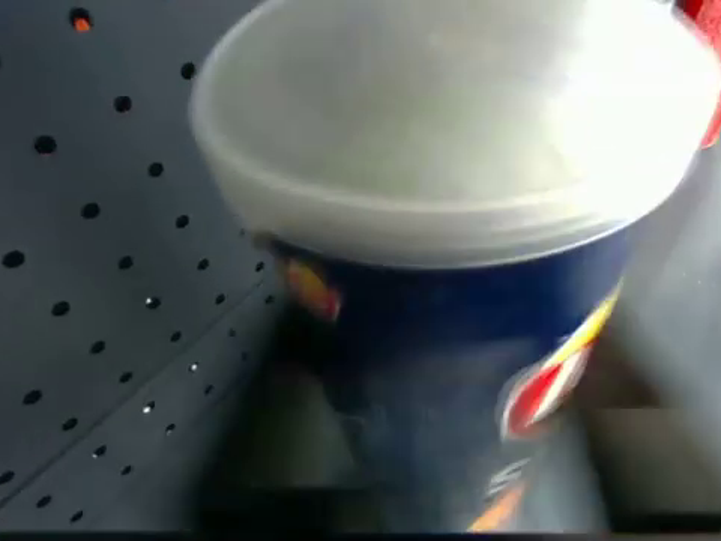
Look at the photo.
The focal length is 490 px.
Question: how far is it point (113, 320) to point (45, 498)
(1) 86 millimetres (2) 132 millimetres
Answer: 1

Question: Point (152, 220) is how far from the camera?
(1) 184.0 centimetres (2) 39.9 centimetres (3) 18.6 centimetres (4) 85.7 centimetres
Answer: 3

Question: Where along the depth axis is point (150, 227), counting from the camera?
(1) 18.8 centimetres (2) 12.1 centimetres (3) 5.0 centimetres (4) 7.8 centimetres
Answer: 1

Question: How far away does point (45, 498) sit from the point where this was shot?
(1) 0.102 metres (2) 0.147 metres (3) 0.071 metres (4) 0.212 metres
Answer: 4

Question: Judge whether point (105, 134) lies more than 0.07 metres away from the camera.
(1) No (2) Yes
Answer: 2

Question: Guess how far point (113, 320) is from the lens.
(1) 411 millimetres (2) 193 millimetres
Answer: 2

